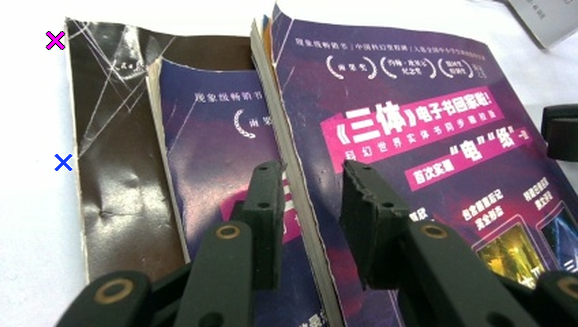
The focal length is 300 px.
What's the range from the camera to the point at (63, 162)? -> 4.3 inches
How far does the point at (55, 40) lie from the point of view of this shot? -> 5.0 inches
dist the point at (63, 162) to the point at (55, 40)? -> 2.3 inches
